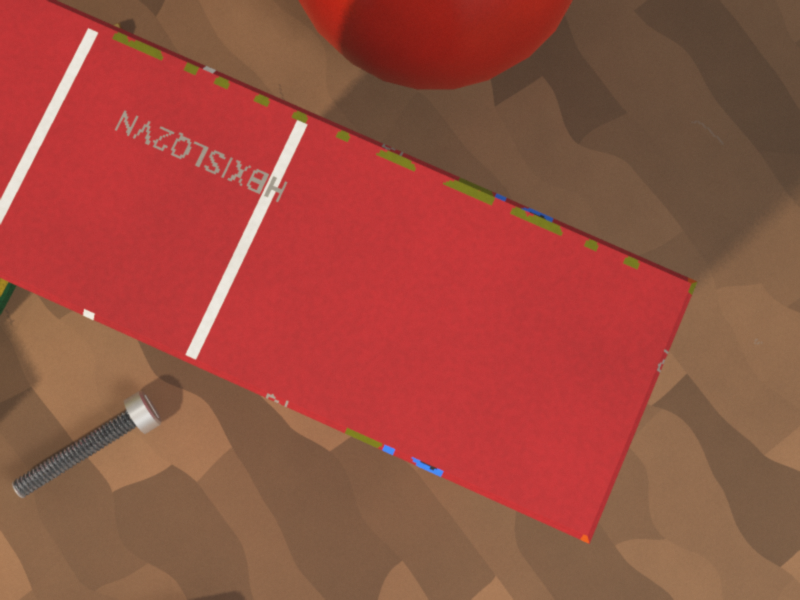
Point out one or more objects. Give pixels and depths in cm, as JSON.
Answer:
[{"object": "box", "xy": [325, 267], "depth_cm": 14.0}]

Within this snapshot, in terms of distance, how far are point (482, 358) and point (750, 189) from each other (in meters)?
0.210

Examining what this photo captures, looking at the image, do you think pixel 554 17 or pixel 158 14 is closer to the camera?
pixel 554 17

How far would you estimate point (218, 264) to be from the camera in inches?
5.50

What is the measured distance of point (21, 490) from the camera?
0.977ft

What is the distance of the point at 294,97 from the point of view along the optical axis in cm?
32.3

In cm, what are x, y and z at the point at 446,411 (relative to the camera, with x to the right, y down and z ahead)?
(0.6, 1.4, 13.8)

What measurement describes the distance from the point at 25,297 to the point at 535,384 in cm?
21.7

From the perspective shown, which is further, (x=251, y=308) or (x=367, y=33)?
(x=367, y=33)

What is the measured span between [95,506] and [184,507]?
25mm

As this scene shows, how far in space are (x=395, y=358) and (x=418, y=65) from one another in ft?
0.505

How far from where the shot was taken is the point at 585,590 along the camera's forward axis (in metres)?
0.304

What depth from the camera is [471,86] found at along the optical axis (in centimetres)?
32.4

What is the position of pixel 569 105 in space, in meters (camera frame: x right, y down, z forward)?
(0.051, -0.059, 0.324)

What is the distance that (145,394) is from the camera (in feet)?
1.002

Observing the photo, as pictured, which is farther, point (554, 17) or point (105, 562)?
point (105, 562)

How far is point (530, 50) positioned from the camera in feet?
0.938

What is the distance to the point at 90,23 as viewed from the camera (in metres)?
0.144
